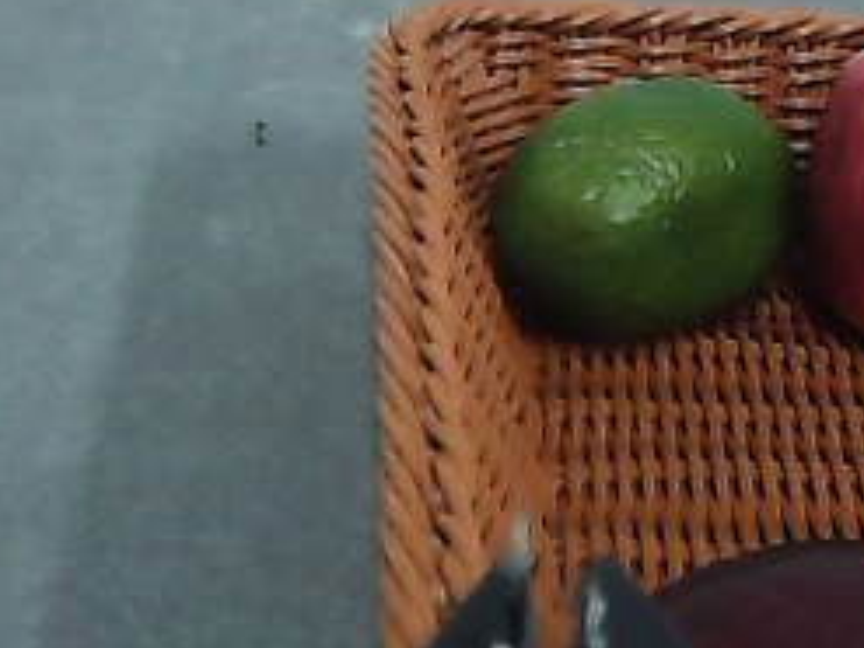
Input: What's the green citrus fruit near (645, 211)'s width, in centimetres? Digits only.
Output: 7.0
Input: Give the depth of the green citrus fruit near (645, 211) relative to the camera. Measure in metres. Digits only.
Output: 0.343
